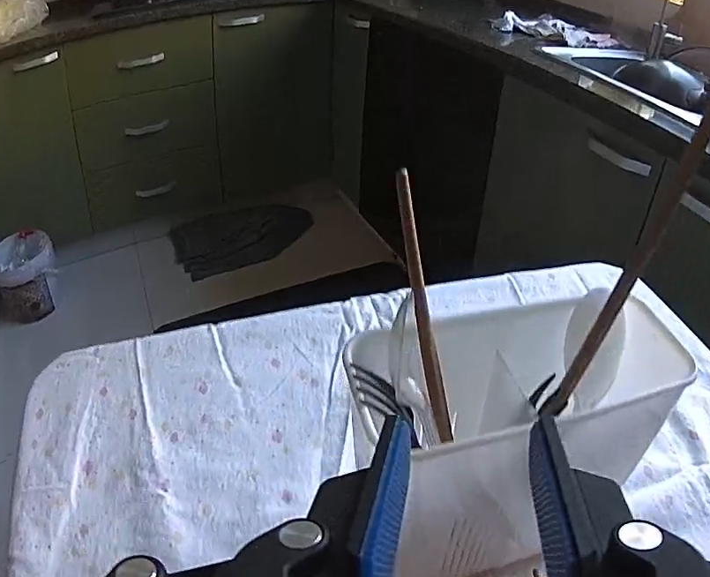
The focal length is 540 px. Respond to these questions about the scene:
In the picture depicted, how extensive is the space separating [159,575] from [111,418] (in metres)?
0.339

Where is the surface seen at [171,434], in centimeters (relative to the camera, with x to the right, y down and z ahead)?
(-13.4, 10.1, 36.2)

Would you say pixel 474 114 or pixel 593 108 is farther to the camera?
pixel 474 114

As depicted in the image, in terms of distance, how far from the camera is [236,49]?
155.3cm

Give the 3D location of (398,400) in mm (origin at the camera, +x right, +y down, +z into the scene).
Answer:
(16, 44, 209)

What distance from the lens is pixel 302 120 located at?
180.5 cm

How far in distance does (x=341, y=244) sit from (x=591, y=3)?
1089mm

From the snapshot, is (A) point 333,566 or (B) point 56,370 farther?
(B) point 56,370

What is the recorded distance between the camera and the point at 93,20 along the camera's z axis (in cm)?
133.5

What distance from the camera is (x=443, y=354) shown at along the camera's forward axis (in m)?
0.226

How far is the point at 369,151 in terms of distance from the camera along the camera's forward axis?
5.267 feet

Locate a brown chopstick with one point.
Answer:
[422, 304]

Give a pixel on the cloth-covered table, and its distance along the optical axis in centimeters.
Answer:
[188, 429], 36.6 centimeters

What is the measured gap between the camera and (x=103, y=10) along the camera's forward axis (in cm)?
143.6

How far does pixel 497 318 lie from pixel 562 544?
0.159 meters

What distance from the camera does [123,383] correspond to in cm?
39.8

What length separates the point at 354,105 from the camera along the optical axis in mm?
1626

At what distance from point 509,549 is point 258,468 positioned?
0.552 feet

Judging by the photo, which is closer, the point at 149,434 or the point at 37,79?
the point at 149,434

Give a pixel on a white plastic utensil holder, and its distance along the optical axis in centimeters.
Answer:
(613, 420), 18.9 centimeters
